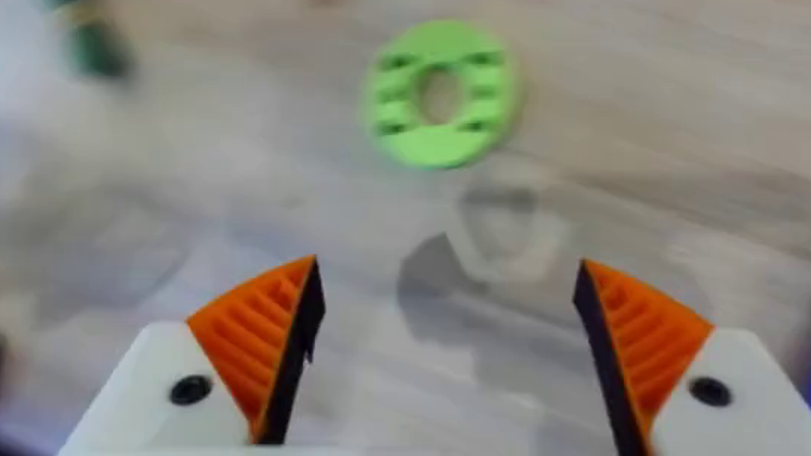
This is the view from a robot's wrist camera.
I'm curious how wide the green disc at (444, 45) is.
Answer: 0.092 metres.
